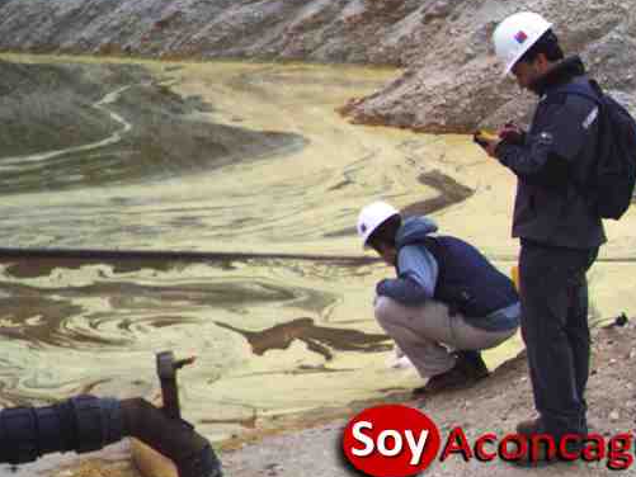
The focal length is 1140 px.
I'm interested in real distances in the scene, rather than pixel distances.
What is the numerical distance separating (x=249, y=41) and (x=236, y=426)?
13.6 m

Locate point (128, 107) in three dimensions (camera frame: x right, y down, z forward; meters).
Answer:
(-2.30, -1.60, 13.71)

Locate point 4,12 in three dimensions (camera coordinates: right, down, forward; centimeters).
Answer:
(-627, -453, 2240)

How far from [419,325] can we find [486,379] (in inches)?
14.8

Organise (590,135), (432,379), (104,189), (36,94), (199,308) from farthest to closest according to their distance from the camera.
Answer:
(36,94) → (104,189) → (199,308) → (432,379) → (590,135)

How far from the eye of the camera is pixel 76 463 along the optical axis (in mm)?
4374

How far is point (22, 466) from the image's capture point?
4395 mm

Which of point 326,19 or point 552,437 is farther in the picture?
point 326,19

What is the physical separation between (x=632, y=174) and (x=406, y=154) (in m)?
6.50

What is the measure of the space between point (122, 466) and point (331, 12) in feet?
44.9

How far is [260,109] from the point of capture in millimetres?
12709

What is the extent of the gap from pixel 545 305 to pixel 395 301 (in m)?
0.94

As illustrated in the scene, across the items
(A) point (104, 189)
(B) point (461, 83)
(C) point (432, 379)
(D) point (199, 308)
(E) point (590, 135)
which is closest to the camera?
(E) point (590, 135)

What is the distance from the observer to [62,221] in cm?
802

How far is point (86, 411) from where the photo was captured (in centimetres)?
333

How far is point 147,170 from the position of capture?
9.71 meters

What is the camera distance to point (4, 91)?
1593 centimetres

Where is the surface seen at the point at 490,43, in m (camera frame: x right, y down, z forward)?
(1.72, -1.95, 11.44)

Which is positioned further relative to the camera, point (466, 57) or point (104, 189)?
point (466, 57)

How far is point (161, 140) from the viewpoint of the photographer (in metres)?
11.2

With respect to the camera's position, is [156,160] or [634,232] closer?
[634,232]

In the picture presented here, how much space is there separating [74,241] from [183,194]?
1431 millimetres

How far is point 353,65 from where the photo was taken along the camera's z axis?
15912 millimetres
